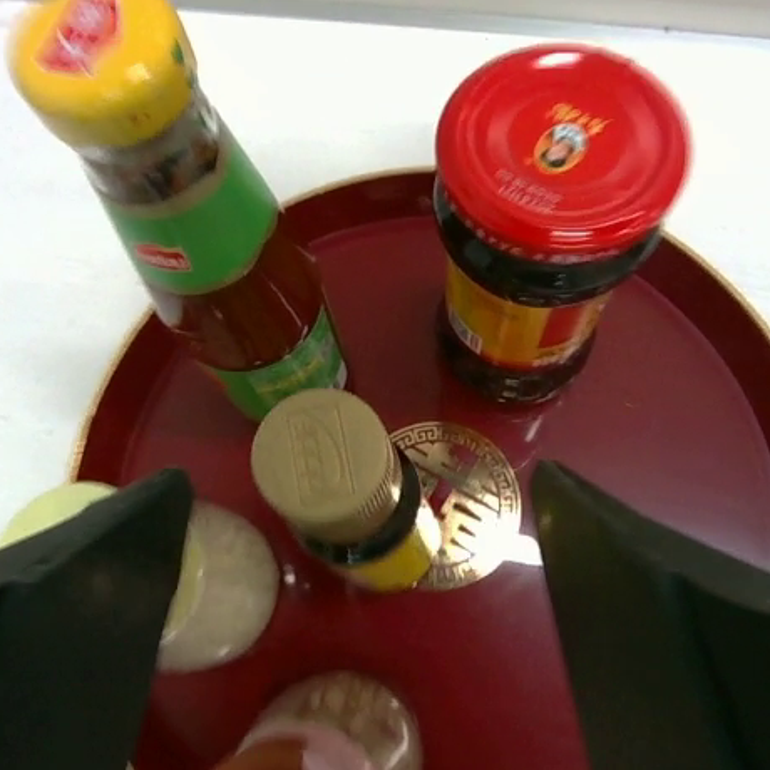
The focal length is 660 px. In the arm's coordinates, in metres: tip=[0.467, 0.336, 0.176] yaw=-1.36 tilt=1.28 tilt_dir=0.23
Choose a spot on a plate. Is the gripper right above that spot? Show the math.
Plate: pixel (688, 417)
Where the gripper would land: (359, 479)
Offset right in the image ≈ 0.124 m
Offset up in the image ≈ 0.057 m
Image right, in the arm's axes = (cos(yaw), sin(yaw)) = (cos(-1.36), sin(-1.36)) = (0.209, -0.978)
Image up, in the arm's axes = (-sin(yaw), cos(yaw)) = (0.978, 0.209)
Move = offset right · image right + offset up · image up = 0.124 · (0.209, -0.978) + 0.057 · (0.978, 0.209) = (0.082, -0.109) m
Target = tip + move = (0.467, 0.336) + (0.082, -0.109) = (0.549, 0.227) m
Length of the move = √(0.082² + (-0.109)²) = 0.136 m
Lined up (within 0.02 m)? 0.136 ≥ 0.02, so no
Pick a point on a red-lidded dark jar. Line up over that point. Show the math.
Red-lidded dark jar: pixel (563, 141)
Where the gripper would land: (359, 479)
Offset right in the image ≈ 0.054 m
Offset up in the image ≈ 0.084 m
Image right, in the arm's axes = (cos(yaw), sin(yaw)) = (cos(-1.36), sin(-1.36)) = (0.209, -0.978)
Image up, in the arm's axes = (-sin(yaw), cos(yaw)) = (0.978, 0.209)
Move = offset right · image right + offset up · image up = 0.054 · (0.209, -0.978) + 0.084 · (0.978, 0.209) = (0.093, -0.035) m
Target = tip + move = (0.467, 0.336) + (0.093, -0.035) = (0.560, 0.301) m
Length of the move = √(0.093² + (-0.035)²) = 0.099 m
Already lined up (within 0.02 m)? 0.099 ≥ 0.02, so no
